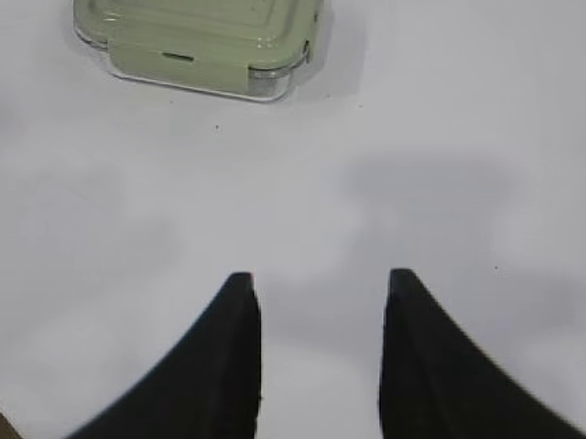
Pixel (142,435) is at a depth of 3 in.
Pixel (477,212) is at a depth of 16 in.
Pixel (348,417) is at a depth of 13 in.
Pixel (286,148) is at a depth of 17 in.
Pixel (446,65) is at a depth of 18 in.
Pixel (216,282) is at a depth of 15 in.
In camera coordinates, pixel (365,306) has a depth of 15 in.
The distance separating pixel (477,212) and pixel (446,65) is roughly 5 in.
